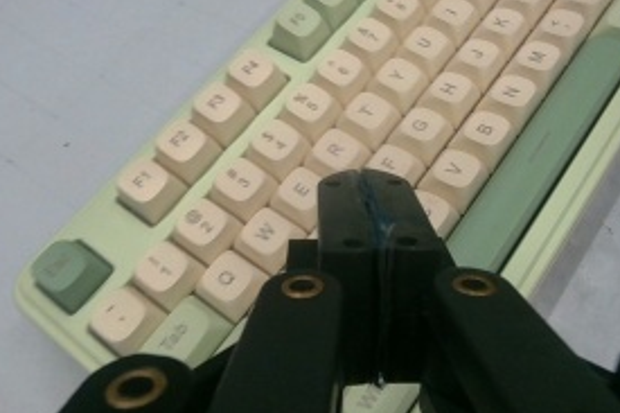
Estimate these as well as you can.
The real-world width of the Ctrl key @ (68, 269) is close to 0.020 m.
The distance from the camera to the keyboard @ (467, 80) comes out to 0.173 m.
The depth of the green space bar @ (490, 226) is 0.150 m.
